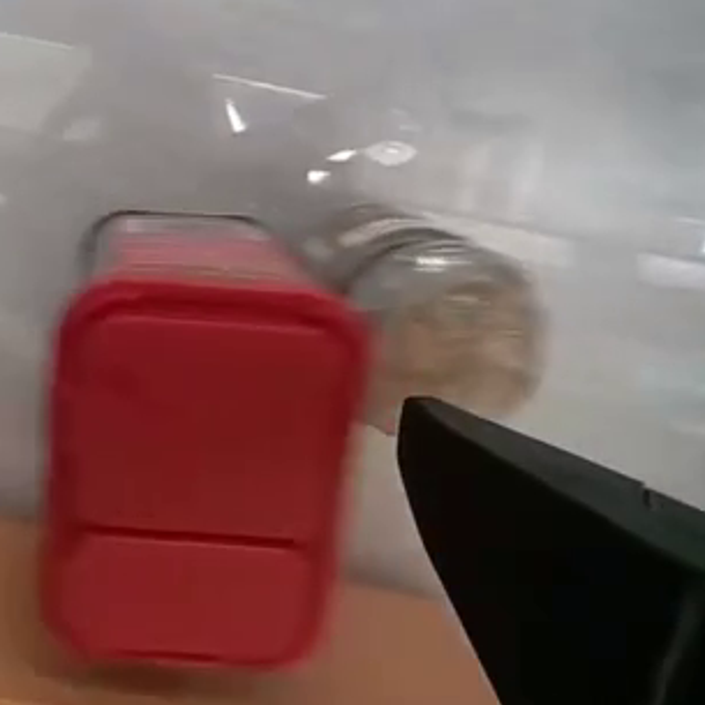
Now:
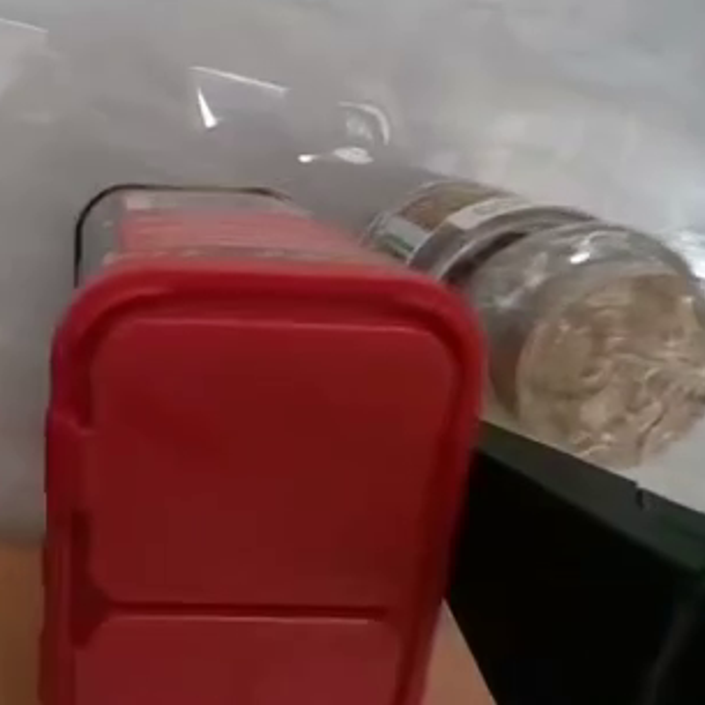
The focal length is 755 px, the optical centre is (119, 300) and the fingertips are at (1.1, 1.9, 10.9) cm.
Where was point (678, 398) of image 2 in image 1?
[504, 380]
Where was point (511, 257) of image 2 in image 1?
[383, 268]
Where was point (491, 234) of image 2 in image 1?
[377, 249]
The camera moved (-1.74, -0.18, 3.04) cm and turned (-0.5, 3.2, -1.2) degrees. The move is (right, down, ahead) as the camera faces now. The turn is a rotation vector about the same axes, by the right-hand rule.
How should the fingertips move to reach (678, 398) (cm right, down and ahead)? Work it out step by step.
Same point in image 1: (504, 380)
Lens distortion: small
With the camera's turn undone = (504, 380) rotated by (0.5, -3.2, 1.2) degrees = (450, 379)
Disparity in x = 450 - 678 = -228 px
Pixels from centre = 450 - 119 = 331 px
Depth = (focal length * move right - pixels from centre * move ahead) / disparity = (755 * (-1.74) - 331 * 3.04) / (-228) = (-1313.7 - 1006.24) / (-228) = -2319.94 / (-228) = 10.2 cm
Right of the camera = (x - centre x) * depth / focal length = (678 - 119) * 10.2 / 755 = 7.6 cm
Down from the camera = (y - centre y) * depth / focal length = (398 - 300) * 10.2 / 755 = 1.3 cm
Offset = (right, down, depth) - fingertips = (7.6, 1.3, 10.2) - (1.1, 1.9, 10.9) = (6.5, -0.6, -0.7) cm
If I closed now, would that point be between the fingertips? no
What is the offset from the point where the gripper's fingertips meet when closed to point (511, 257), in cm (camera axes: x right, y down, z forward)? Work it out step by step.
Same point in image 1: (383, 268)
Lens distortion: small
With the camera's turn undone = (383, 268) rotated by (0.5, -3.2, 1.2) degrees = (337, 267)
Disparity in x = 337 - 511 = -174 px
Pixels from centre = 337 - 119 = 218 px
Depth = (focal length * move right - pixels from centre * move ahead) / disparity = (755 * (-1.74) - 218 * 3.04) / (-174) = (-1313.7 - 662.72) / (-174) = -1976.42 / (-174) = 11.4 cm
Right of the camera = (x - centre x) * depth / focal length = (511 - 119) * 11.4 / 755 = 5.9 cm
Down from the camera = (y - centre y) * depth / focal length = (257 - 300) * 11.4 / 755 = -0.6 cm
Offset = (right, down, depth) - fingertips = (5.9, -0.6, 11.4) - (1.1, 1.9, 10.9) = (4.8, -2.5, 0.5) cm
If I closed now, would that point be between the fingertips? no
